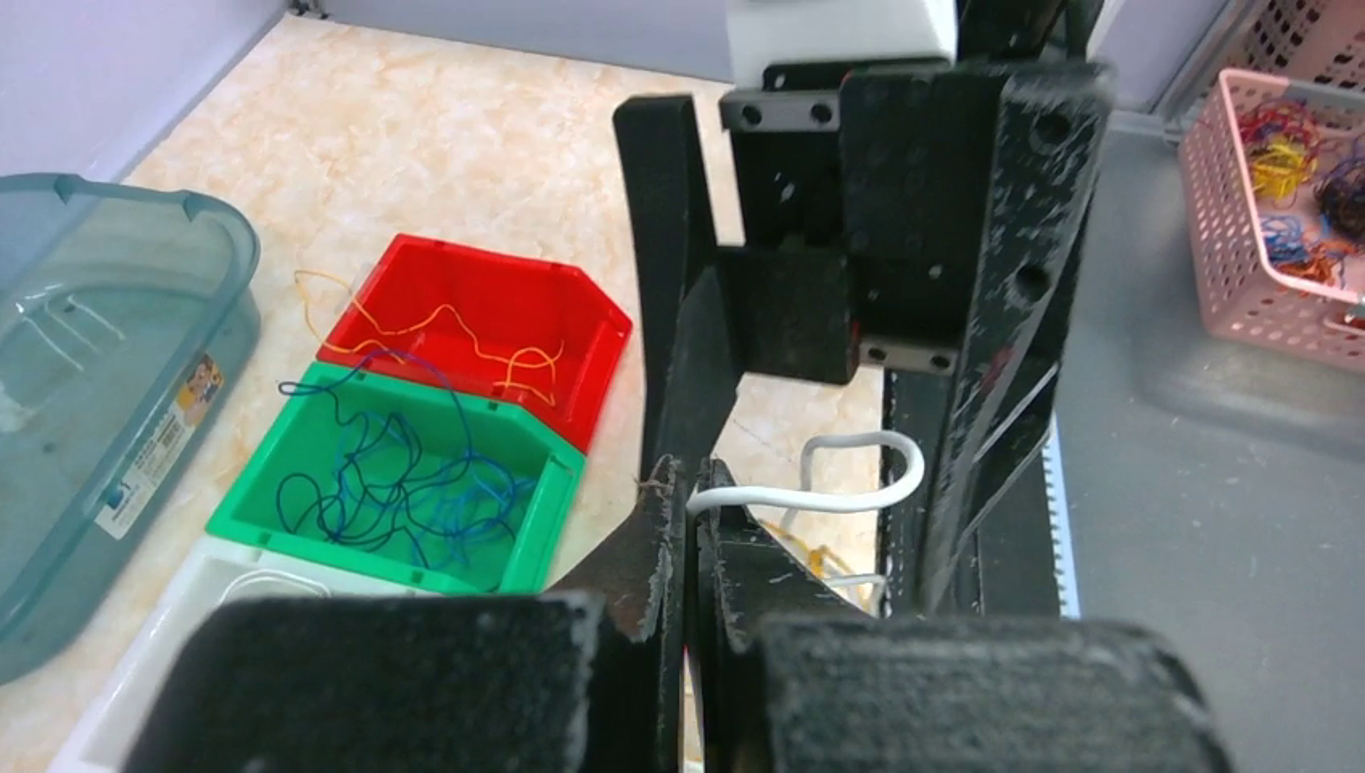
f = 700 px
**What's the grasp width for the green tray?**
about 12.0 centimetres

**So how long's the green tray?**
about 18.3 centimetres

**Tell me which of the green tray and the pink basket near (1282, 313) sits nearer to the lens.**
the green tray

